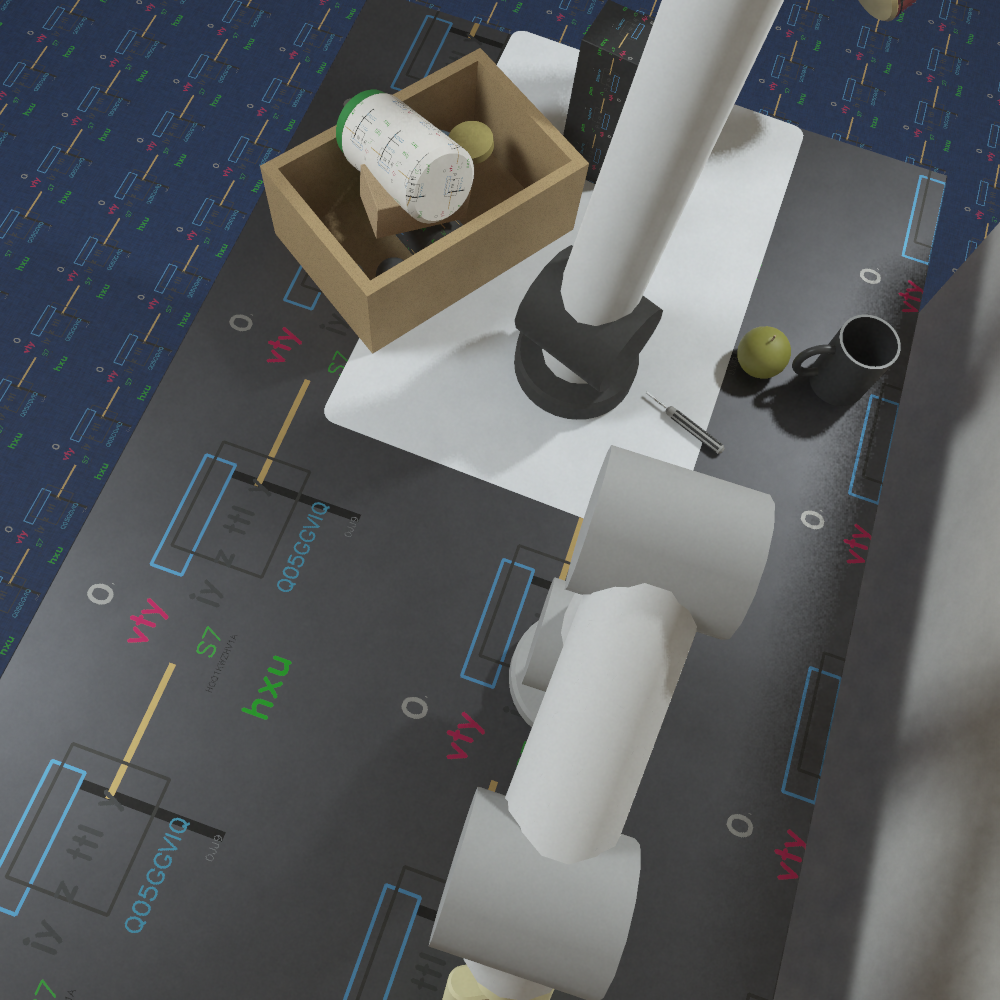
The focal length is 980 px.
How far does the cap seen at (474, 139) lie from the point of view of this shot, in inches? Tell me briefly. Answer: I'd say 44.3in.
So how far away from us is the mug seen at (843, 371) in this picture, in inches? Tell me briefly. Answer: Close to 42.5in.
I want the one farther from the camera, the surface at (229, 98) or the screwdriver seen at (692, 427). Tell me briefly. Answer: The surface at (229, 98) lies farther out.
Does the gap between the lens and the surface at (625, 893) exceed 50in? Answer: no
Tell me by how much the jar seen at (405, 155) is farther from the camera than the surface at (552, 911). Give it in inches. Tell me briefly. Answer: The jar seen at (405, 155) is farther by 16.5in.
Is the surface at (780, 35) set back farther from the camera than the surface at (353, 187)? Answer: yes
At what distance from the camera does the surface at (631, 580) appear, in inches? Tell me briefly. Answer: The depth is 23.6in.
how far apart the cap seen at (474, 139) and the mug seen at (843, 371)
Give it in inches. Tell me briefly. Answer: Around 19.5in, point to point.
